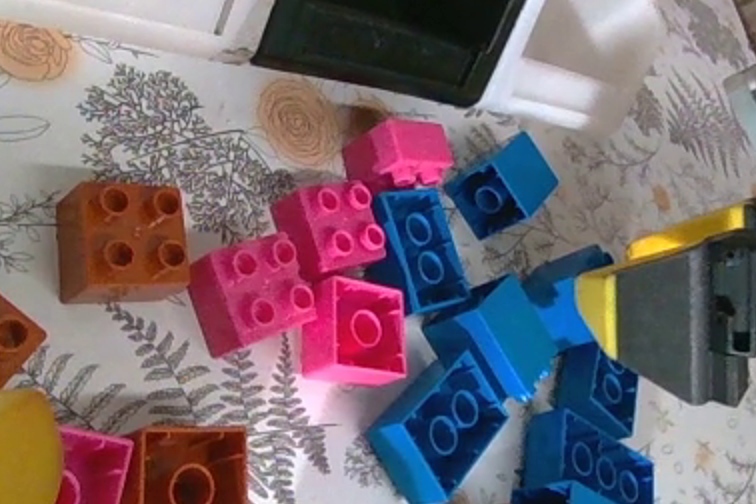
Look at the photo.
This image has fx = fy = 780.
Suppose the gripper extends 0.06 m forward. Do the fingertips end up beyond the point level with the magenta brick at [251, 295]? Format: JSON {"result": false}
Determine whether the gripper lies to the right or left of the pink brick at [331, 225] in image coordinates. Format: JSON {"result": "right"}
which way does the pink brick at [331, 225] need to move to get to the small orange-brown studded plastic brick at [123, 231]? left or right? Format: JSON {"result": "left"}
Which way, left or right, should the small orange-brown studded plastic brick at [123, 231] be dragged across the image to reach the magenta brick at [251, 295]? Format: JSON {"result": "right"}
